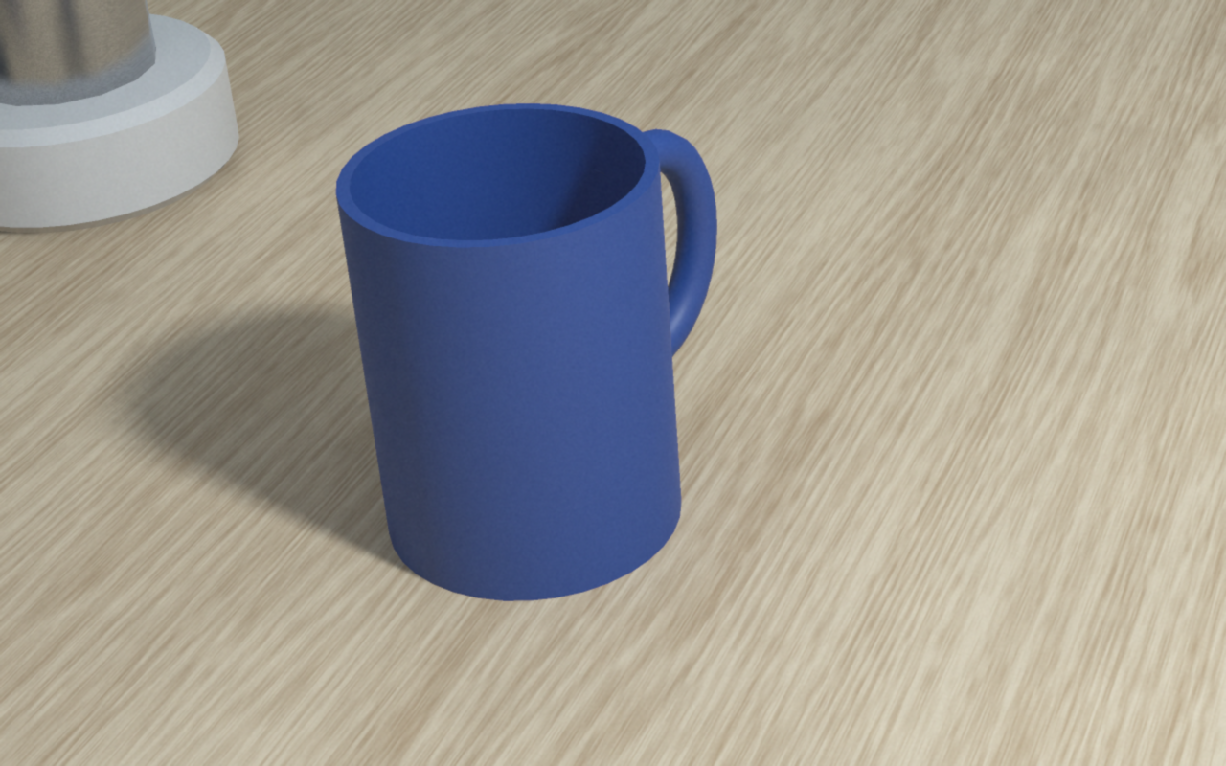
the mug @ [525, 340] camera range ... 16.9 inches
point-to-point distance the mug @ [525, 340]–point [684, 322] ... 3.5 inches
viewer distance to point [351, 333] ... 22.5 inches
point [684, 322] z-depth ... 20.1 inches
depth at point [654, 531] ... 18.6 inches
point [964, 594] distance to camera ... 17.9 inches
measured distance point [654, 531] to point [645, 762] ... 2.8 inches
